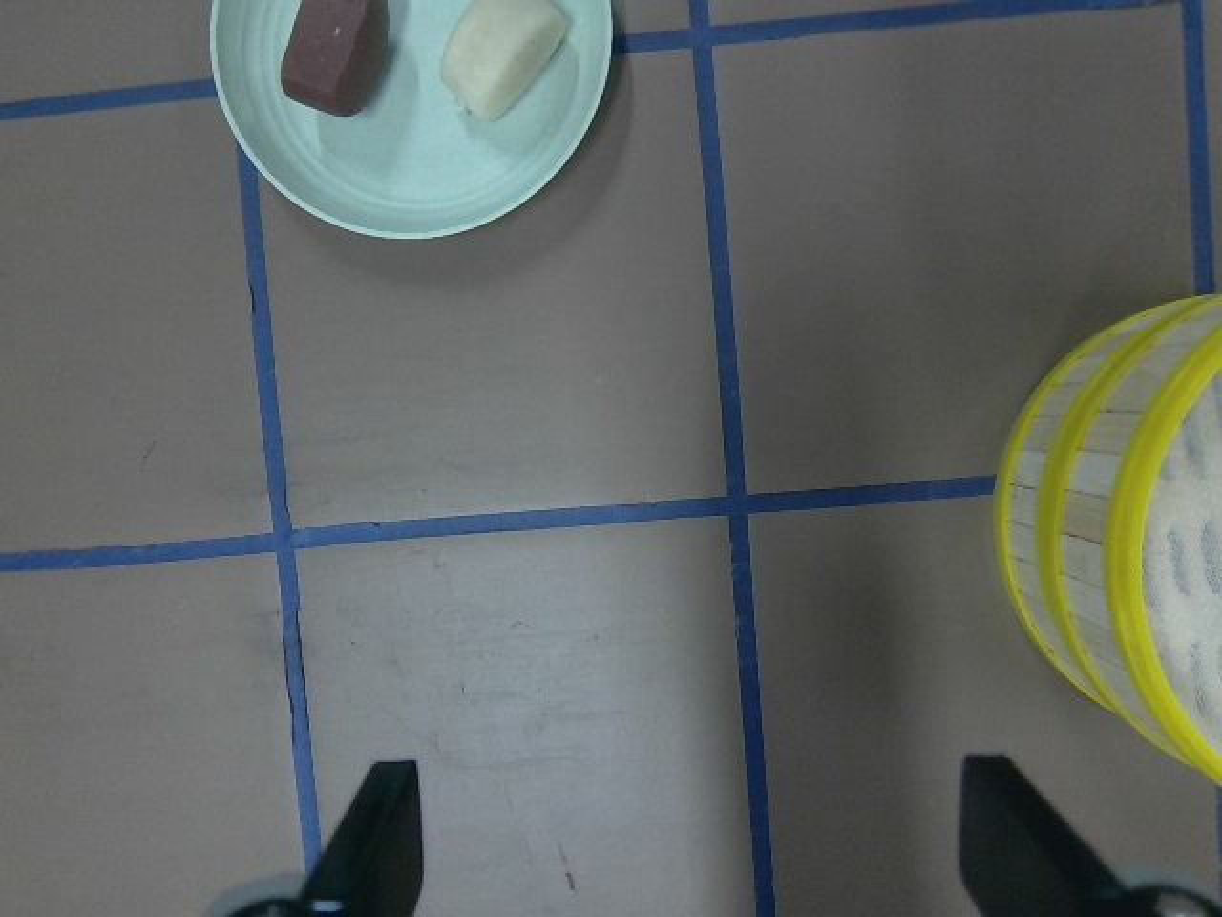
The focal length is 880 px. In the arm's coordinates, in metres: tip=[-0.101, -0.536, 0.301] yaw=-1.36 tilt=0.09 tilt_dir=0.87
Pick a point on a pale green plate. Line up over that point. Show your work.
Pale green plate: at (409, 167)
Spot straight below the gripper: (672, 552)
Offset right in the picture ≈ -0.134 m
Offset up in the picture ≈ 0.200 m
Picture right, in the arm's axes = (cos(yaw), sin(yaw)) = (cos(-1.36), sin(-1.36)) = (0.209, -0.978)
Picture up, in the arm's axes = (-sin(yaw), cos(yaw)) = (0.978, 0.209)
Move = offset right × picture right + offset up × picture up = -0.134 × (0.209, -0.978) + 0.200 × (0.978, 0.209) = (0.168, 0.173) m
Target = tip + move = (-0.101, -0.536) + (0.168, 0.173) = (0.067, -0.363) m
Length of the move = √(0.168² + 0.173²) = 0.241 m
Lined up before the move (within 0.02 m)? 0.241 ≥ 0.02, so no
